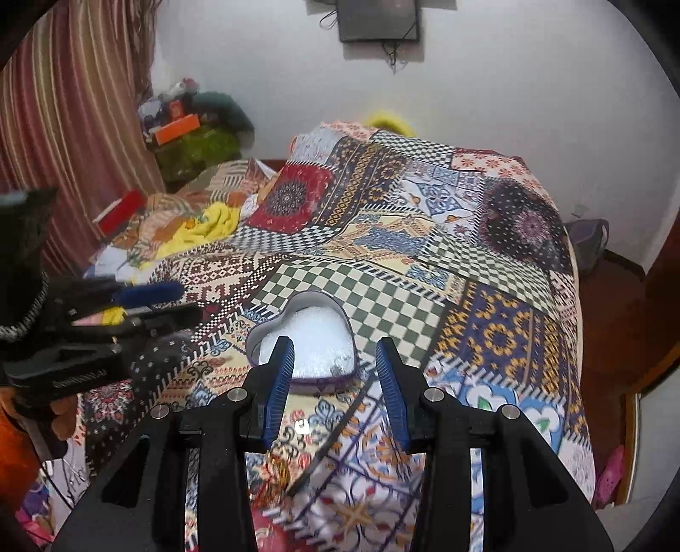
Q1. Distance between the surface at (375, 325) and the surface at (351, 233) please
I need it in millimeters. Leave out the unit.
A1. 254

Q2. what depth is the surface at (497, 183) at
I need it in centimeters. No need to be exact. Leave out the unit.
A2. 54

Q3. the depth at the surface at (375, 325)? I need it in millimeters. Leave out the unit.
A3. 271

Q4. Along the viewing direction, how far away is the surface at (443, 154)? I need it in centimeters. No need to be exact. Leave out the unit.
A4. 66

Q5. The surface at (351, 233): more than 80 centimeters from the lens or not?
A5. No

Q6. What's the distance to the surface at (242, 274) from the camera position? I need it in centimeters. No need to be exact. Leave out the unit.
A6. 34

